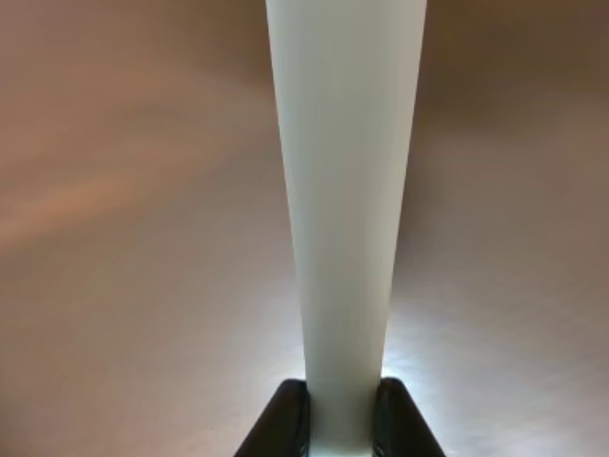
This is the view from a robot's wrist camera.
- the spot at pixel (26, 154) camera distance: 202 mm
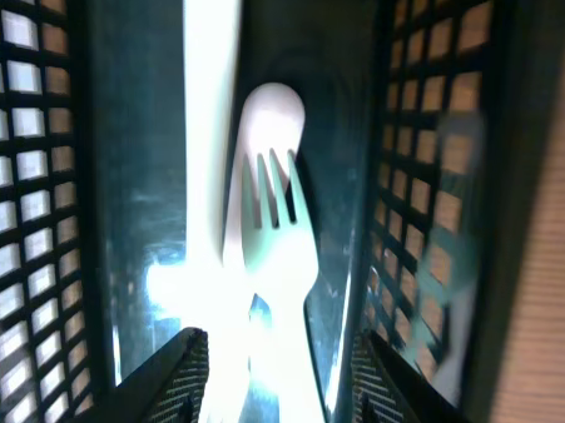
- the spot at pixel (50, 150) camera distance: 127 mm
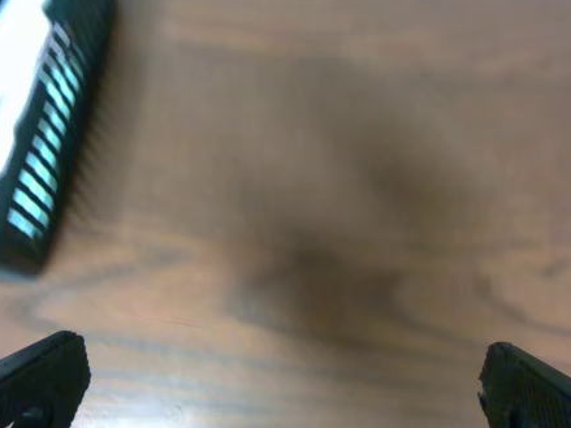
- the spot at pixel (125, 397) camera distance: 256 mm
